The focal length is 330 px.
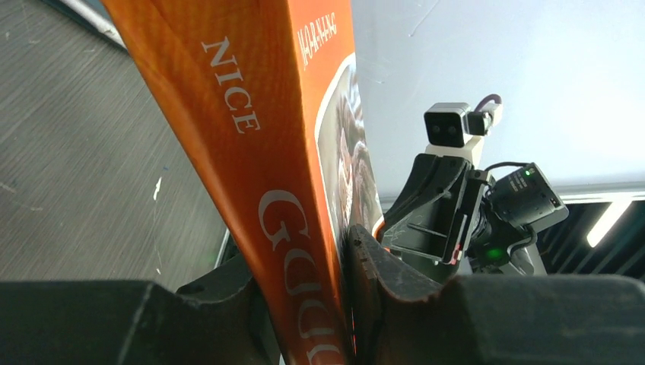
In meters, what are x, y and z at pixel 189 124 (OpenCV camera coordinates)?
(-0.026, -0.012, 0.064)

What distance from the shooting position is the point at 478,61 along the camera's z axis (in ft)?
1.834

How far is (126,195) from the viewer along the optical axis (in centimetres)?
32.0

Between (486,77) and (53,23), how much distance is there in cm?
60.2

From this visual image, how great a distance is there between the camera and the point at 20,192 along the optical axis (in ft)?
0.745

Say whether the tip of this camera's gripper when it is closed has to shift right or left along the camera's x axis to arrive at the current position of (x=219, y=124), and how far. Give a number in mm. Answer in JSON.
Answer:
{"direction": "left", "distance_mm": 18}

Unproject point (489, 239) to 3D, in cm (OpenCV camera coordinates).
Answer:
(19.9, 6.6, 39.0)

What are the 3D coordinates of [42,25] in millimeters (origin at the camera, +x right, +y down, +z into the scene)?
(-215, -122, 249)

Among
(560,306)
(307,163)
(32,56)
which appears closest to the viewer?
(560,306)

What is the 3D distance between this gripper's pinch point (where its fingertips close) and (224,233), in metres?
0.390

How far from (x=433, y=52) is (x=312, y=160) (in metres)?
0.559

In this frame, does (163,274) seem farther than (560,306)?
Yes

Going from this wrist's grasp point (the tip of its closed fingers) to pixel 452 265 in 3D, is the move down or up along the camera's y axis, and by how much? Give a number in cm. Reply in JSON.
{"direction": "down", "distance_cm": 5.8}

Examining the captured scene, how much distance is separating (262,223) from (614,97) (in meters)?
0.750

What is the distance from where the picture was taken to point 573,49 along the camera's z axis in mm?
527

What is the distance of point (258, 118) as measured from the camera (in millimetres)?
66

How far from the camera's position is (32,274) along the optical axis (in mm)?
231

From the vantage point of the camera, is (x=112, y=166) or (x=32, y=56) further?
(x=112, y=166)

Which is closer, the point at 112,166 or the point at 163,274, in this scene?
the point at 112,166

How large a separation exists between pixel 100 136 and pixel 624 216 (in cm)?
270.5

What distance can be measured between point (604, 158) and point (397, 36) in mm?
518

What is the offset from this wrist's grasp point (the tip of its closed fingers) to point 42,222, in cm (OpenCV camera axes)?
(-20.4, 1.0, 9.1)

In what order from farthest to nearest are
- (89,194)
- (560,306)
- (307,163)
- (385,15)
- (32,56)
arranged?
(385,15) > (89,194) > (32,56) > (307,163) > (560,306)

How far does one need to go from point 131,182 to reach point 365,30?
414 millimetres

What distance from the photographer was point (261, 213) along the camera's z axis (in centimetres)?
7.5

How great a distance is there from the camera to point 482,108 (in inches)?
13.12

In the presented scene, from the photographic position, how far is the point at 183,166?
41.5 centimetres
